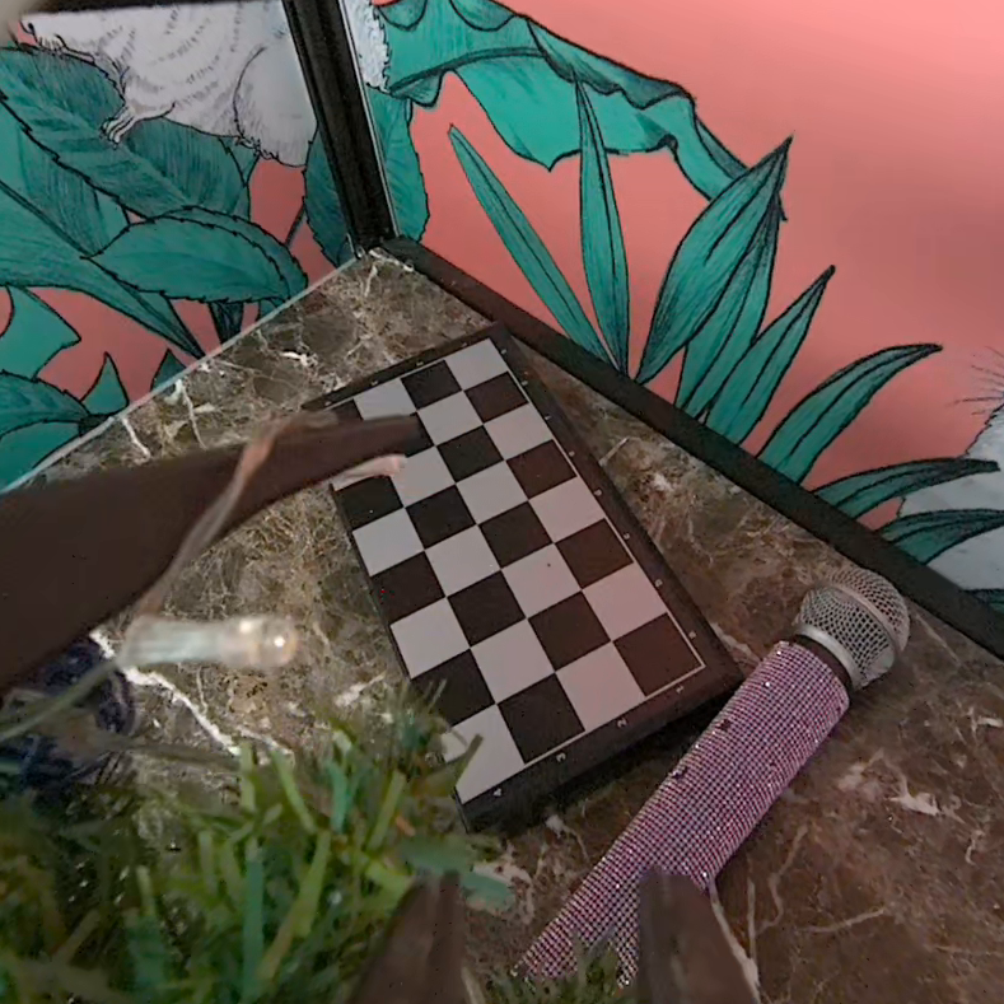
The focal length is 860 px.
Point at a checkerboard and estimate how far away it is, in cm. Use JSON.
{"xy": [551, 636], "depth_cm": 42.7}
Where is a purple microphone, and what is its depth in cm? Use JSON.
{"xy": [771, 727], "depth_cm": 37.8}
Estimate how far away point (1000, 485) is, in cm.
43.0
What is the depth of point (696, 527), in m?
0.49
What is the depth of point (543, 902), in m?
0.38
